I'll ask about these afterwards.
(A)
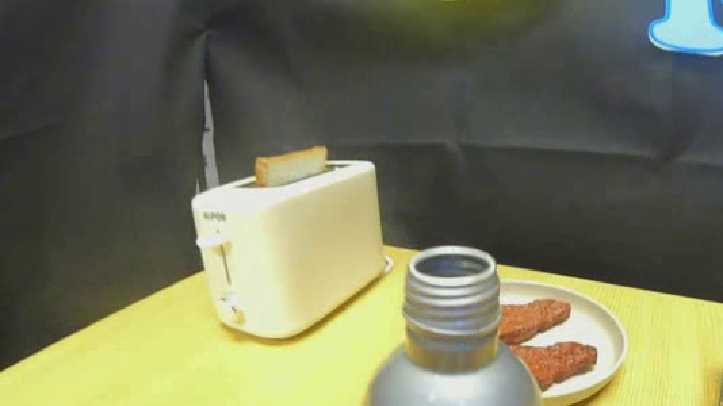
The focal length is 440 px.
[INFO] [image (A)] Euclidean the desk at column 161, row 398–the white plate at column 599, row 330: 0.418 m
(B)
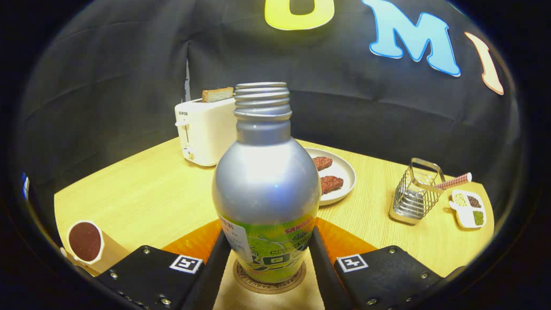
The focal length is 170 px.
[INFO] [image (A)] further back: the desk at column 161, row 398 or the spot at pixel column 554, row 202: The spot at pixel column 554, row 202
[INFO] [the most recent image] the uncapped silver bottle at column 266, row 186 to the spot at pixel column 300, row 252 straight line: 0.077 m
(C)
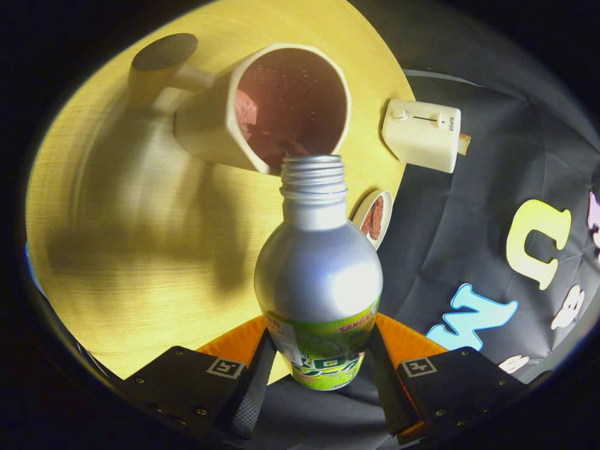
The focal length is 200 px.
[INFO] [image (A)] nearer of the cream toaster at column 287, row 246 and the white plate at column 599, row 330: The white plate
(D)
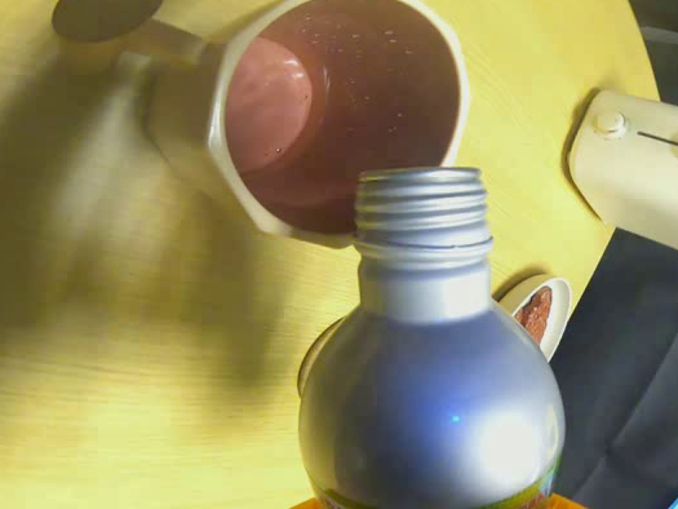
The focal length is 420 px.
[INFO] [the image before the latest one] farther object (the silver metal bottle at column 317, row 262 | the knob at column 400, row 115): The knob
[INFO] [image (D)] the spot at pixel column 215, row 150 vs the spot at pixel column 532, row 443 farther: The spot at pixel column 215, row 150
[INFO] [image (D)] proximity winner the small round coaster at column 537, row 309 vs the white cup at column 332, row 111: The white cup
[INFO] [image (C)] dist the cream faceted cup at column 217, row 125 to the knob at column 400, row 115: 0.412 m
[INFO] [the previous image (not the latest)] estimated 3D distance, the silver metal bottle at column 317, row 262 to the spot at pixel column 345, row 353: 0.068 m
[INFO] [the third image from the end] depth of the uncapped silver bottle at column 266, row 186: 0.076 m
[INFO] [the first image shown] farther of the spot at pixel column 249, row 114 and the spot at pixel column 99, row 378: The spot at pixel column 249, row 114
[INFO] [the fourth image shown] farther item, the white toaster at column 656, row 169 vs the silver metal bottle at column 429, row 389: The white toaster
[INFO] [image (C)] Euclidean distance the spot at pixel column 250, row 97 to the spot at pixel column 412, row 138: 0.330 m
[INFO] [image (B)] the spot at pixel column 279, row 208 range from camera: 0.077 m
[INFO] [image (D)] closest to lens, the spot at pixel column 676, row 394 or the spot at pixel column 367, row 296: The spot at pixel column 367, row 296
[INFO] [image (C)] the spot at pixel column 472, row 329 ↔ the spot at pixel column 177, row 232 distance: 0.853 m
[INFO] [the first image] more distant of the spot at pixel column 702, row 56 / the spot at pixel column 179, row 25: The spot at pixel column 179, row 25
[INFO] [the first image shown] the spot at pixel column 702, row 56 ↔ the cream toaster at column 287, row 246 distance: 0.548 m
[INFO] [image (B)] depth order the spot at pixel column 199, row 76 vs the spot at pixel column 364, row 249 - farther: The spot at pixel column 199, row 76
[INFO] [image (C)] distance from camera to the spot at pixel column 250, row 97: 0.166 m
